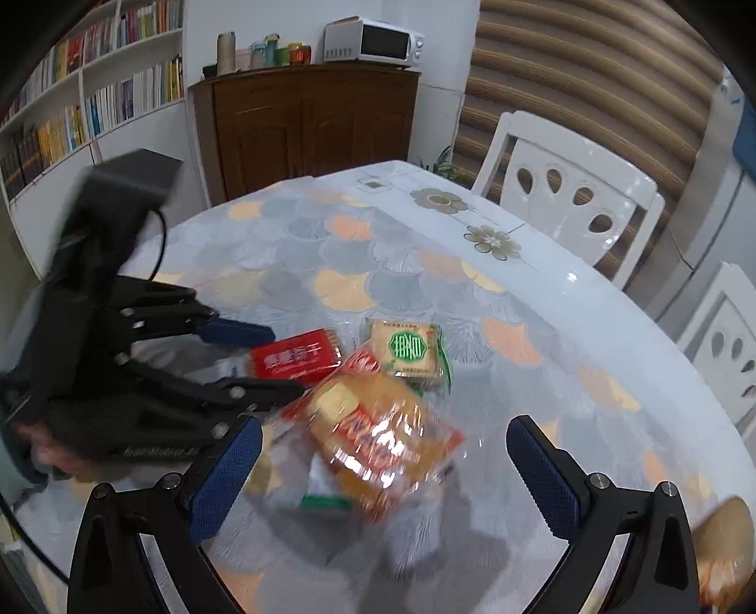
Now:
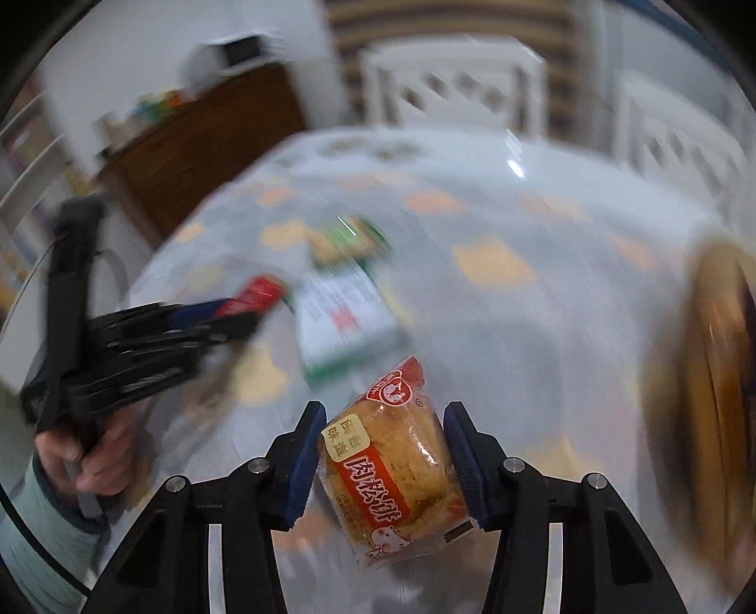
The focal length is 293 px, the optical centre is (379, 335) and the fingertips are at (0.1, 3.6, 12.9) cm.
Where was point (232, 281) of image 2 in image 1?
[264, 311]
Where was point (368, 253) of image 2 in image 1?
[426, 383]
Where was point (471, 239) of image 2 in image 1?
[529, 409]
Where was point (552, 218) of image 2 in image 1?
[608, 409]
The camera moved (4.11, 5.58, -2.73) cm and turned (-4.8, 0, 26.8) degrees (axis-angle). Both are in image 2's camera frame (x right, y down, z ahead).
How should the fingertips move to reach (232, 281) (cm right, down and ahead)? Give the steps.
Same point in image 1: (264, 311)
Lens distortion: too large to triangulate
Depth by eye ~ 23.8 cm
Right of the camera ~ -13.3 cm
Down from the camera ~ -4.9 cm
Offset = (right, down, depth) - fingertips = (-13.3, -4.9, 23.8) - (0.1, 3.6, 12.9) = (-13.4, -8.5, 10.9) cm
Would the fingertips close on that exact spot? no
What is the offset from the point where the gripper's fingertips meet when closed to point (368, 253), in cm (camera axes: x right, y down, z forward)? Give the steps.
Same point in image 1: (426, 383)
Lens distortion: small
Corrected for the turn = (426, 383) rotated by (4.8, 0, -26.8) degrees = (437, 333)
Disparity in y = 333 - 253 = 80 px
Pixels from centre = 333 - 335 = -2 px
Depth = (focal length * move down - pixels from centre * move ahead) / disparity = (293 * 5.58 - (-2) * (-2.73)) / 80 = (1634.94 - 5.46) / 80 = 1629.48 / 80 = 20.4 cm
Right of the camera ~ -0.8 cm
Down from the camera ~ -5.9 cm
Offset = (right, down, depth) - fingertips = (-0.8, -5.9, 20.4) - (0.1, 3.6, 12.9) = (-0.9, -9.5, 7.5) cm
Would the fingertips close on that exact spot? no
